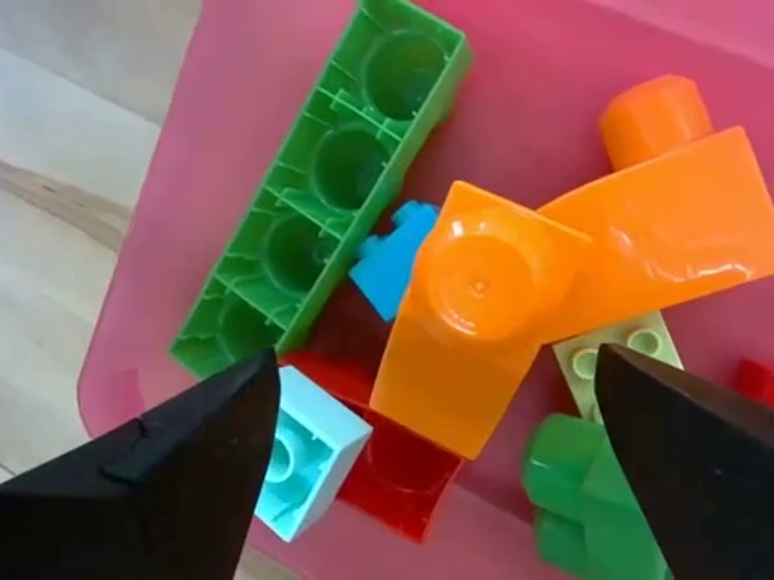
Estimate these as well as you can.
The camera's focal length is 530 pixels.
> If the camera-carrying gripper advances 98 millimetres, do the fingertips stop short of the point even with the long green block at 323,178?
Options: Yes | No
No
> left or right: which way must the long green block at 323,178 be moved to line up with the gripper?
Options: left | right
right
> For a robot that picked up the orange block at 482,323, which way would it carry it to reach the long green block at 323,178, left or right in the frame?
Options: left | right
left
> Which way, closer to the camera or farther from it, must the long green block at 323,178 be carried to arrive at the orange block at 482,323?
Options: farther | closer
closer
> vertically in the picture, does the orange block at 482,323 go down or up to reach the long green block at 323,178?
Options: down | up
up
